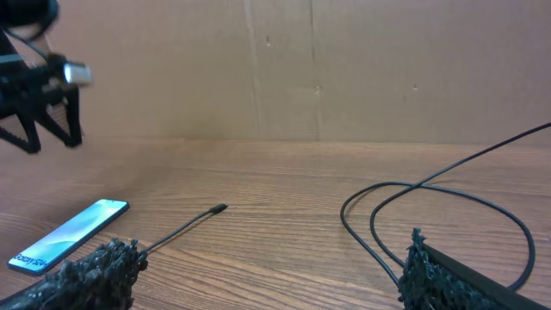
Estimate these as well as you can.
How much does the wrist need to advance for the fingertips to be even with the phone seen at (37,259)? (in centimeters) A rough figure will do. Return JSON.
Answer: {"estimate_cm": 21}
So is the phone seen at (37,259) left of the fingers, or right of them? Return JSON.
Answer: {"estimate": "left"}
